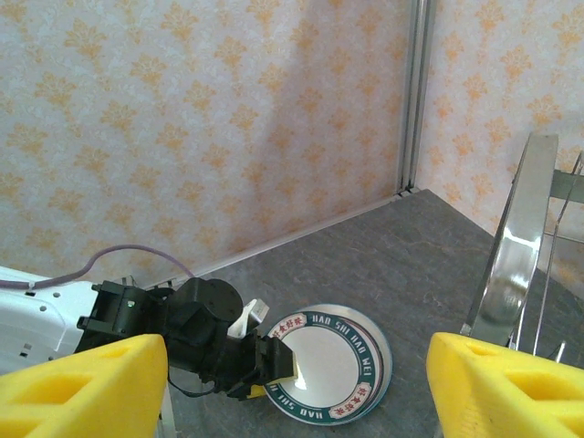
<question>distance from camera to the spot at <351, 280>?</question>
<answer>708 millimetres</answer>
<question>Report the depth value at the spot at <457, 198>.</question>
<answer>826 millimetres</answer>
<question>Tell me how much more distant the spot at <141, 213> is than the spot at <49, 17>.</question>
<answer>220 millimetres</answer>
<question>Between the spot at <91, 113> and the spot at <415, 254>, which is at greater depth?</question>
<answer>the spot at <415, 254></answer>
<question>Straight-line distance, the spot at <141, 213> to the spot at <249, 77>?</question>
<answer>343 millimetres</answer>
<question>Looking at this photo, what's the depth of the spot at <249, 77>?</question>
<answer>657 millimetres</answer>
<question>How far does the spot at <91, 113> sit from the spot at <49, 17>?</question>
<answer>140 millimetres</answer>
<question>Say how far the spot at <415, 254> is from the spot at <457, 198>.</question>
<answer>193 millimetres</answer>
